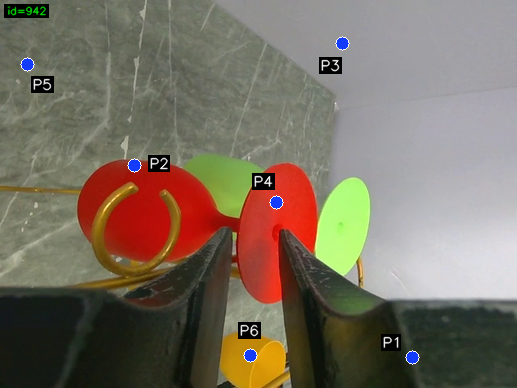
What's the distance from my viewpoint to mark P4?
164 mm.
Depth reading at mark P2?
231 mm.
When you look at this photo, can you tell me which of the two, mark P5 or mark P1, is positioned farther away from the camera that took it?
Mark P5.
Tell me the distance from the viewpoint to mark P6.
439 mm.
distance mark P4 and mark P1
131 mm.
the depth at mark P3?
638 mm.
